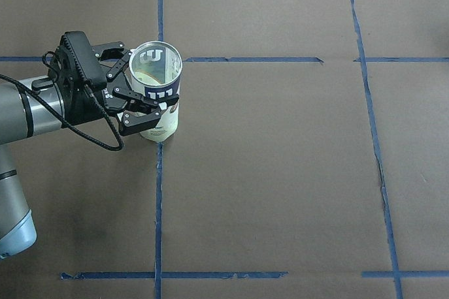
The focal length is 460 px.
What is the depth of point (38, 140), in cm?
83.2
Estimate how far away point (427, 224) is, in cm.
79.1
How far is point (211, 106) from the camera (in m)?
0.86
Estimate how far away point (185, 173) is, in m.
0.82
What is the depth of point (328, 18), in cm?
93.4
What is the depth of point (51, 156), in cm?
82.6
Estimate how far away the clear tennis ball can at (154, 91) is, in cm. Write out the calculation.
Edges: (131, 91), (178, 91)
Real size ≈ 6.9 cm
Apparent size = 178 - 131 = 47 px
Distance from the camera = focal length · real size / apparent size = 460 · 6.9 / 47 = 67.5 cm
